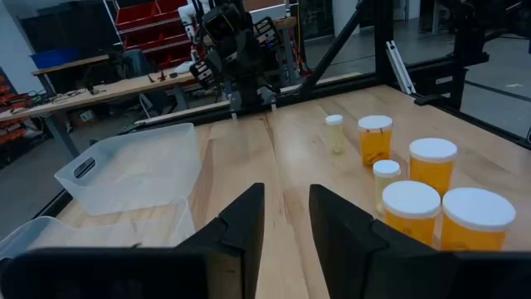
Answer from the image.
### Scanning sideways across the image, starting from which edge, right or left, would the white cap at (476, 208) turn up later? Return JSON.
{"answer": "left"}

### If someone denied that the small pale bottle at (334, 120) is farther from the camera than the white cap at (476, 208), would they be right or wrong? Return JSON.
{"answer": "wrong"}

### If both were identical tools, which would look smaller to this wrist camera, the white cap at (476, 208) or the small pale bottle at (334, 120)? Return JSON.
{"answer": "the small pale bottle"}

### The white cap at (476, 208) would fall on which page of a book spread, left or right, if the image is printed as-is? Return JSON.
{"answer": "right"}

